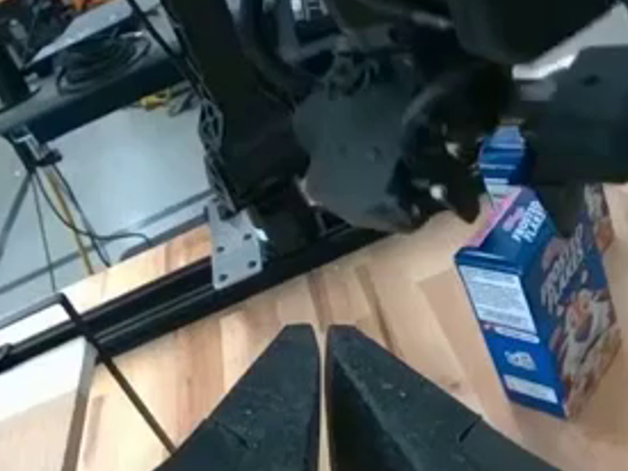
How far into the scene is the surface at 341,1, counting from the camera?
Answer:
0.306 meters.
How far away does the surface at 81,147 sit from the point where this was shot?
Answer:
4.053 meters.
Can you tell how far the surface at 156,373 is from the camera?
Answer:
0.648 meters.
